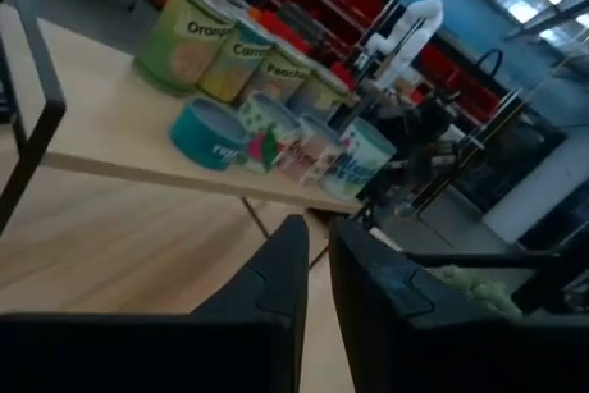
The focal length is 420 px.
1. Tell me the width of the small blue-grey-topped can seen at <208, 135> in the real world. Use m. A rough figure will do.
approx. 0.06 meters
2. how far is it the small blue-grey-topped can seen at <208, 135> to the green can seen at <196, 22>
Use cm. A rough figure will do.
approx. 12 centimeters
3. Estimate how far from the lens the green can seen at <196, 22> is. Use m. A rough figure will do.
approx. 0.39 meters
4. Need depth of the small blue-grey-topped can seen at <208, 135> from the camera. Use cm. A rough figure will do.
approx. 34 centimeters
